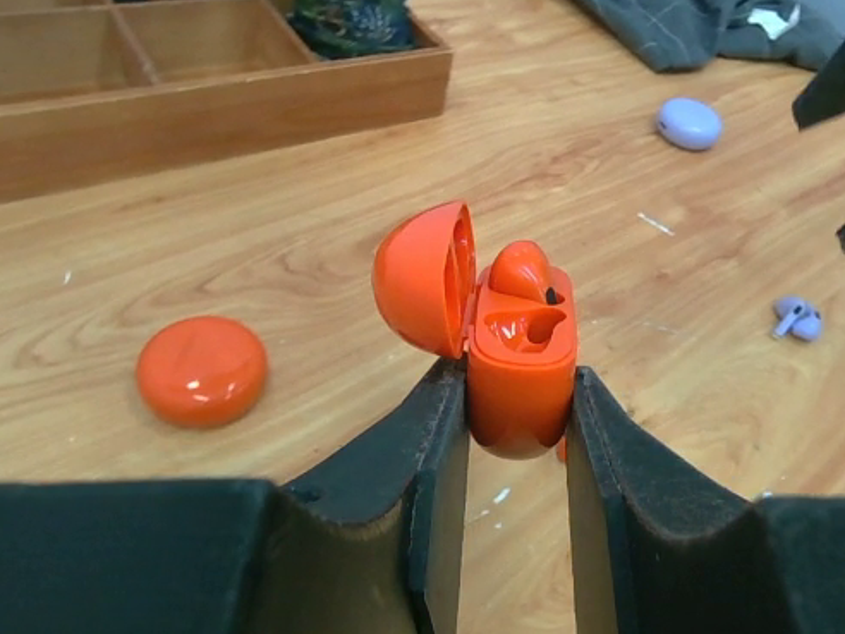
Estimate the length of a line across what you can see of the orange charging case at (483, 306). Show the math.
True size ≈ 4.8 cm
Opposite edges: (414, 216), (568, 418)
Apparent size = sqrt((568 - 414)^2 + (418 - 216)^2) = 254 px
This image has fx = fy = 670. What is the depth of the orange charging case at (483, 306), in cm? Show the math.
Distance from the camera = focal length * true size / apparent size = 670 * 4.8 / 254 = 12.7 cm
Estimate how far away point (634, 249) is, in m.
0.41
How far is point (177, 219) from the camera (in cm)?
34.1
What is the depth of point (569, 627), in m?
0.25
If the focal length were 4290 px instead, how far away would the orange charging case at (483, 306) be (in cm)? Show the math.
Distance from the camera = focal length * true size / apparent size = 4290 * 4.8 / 254 = 81.1 cm
